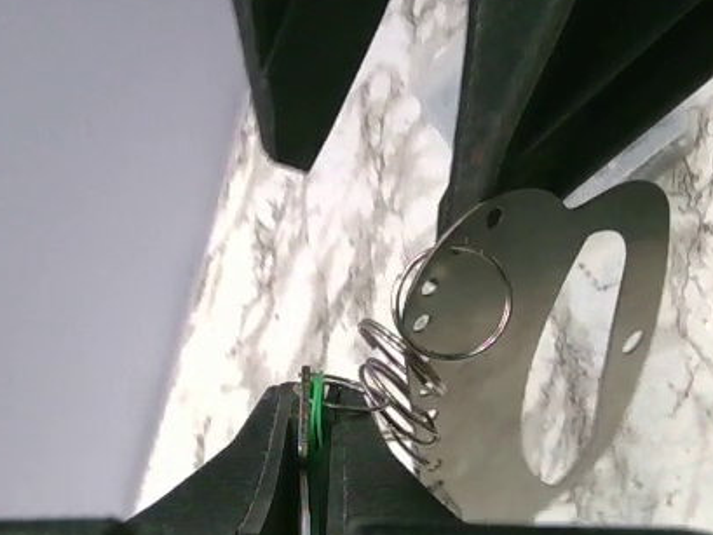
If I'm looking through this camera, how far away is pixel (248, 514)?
7.7 centimeters
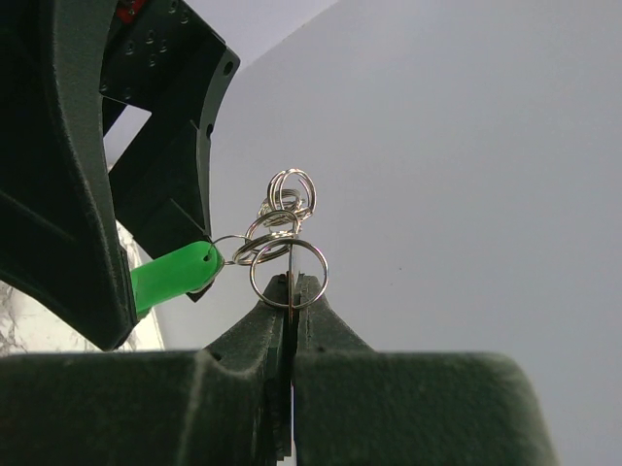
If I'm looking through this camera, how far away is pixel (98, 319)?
12.3 centimeters
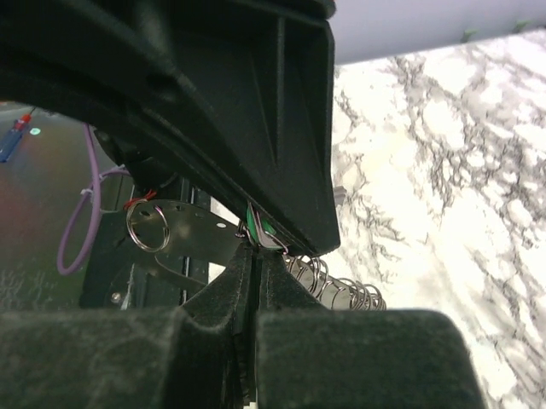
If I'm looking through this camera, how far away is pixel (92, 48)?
7.1 centimeters
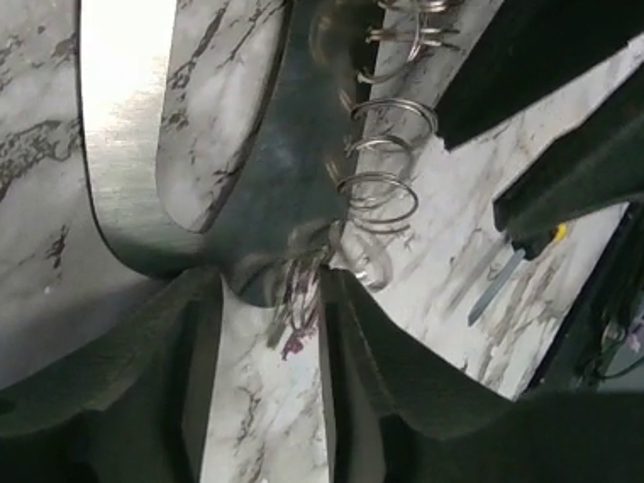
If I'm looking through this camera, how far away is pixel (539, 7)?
15.8 centimeters
